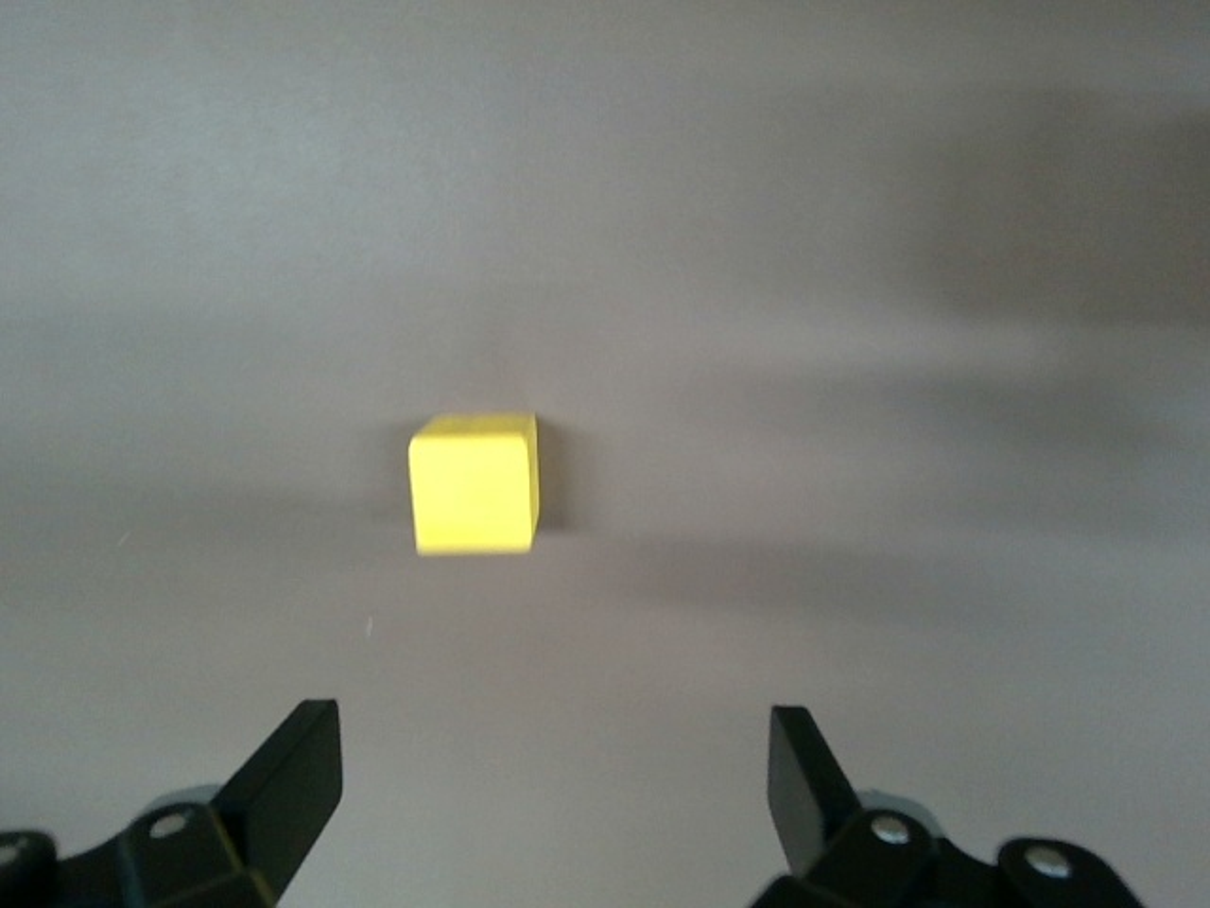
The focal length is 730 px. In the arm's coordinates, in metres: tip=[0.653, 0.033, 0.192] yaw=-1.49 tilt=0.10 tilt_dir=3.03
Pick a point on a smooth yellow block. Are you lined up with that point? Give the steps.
Smooth yellow block: at (473, 462)
Where the gripper would land: (591, 490)
Gap right in the picture ≈ -0.046 m
Gap up in the picture ≈ 0.027 m
Picture right, in the arm's axes = (cos(yaw), sin(yaw)) = (cos(-1.49), sin(-1.49)) = (0.081, -0.997)
Picture up, in the arm's axes = (-sin(yaw), cos(yaw)) = (0.997, 0.081)
Move = gap right * picture right + gap up * picture up = -0.046 * (0.081, -0.997) + 0.027 * (0.997, 0.081) = (0.023, 0.048) m
New position = tip + move = (0.653, 0.033) + (0.023, 0.048) = (0.676, 0.081) m
Distance to move = sqrt(0.023^2 + 0.048^2) = 0.053 m
Lined up (within 0.02 m)? 0.053 >= 0.02, so no
